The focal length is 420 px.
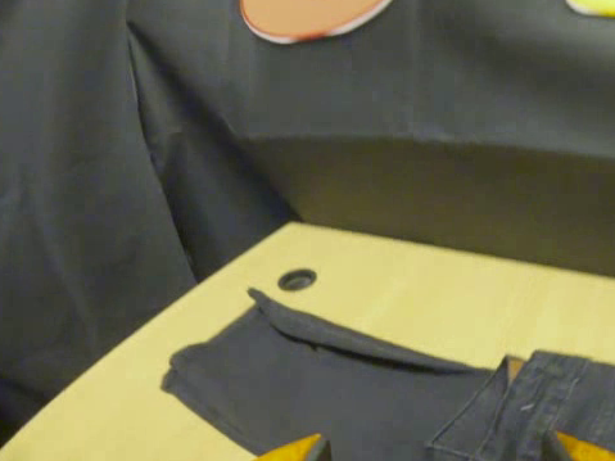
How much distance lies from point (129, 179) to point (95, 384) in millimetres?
458

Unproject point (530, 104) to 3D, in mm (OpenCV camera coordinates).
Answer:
(215, -155, 356)

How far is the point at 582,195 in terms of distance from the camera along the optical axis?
365mm

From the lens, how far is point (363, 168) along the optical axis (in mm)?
543

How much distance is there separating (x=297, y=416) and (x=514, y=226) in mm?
349

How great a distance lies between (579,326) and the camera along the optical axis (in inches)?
13.67

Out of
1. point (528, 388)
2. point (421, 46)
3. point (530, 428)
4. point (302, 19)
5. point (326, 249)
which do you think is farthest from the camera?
point (326, 249)

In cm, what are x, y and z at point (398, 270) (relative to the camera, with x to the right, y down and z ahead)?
(12.0, 6.0, 52.8)

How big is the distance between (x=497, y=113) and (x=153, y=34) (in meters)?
0.632

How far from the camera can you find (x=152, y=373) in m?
0.425

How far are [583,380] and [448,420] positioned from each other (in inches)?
4.59

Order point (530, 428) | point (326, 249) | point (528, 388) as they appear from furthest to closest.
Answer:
point (326, 249) → point (528, 388) → point (530, 428)

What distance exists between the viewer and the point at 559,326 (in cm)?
35.8

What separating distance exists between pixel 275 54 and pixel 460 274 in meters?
0.430

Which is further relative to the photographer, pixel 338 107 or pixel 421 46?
pixel 338 107

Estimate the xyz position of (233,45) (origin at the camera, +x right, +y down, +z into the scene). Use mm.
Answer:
(-138, -325, 580)

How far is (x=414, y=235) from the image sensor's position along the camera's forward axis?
57.0 cm

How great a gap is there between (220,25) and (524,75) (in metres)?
0.474

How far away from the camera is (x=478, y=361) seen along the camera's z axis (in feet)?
1.133

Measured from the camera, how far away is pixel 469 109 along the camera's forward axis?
0.404 metres

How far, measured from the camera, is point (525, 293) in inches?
16.67

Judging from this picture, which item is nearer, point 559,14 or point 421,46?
point 559,14

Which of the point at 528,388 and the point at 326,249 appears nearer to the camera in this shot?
the point at 528,388
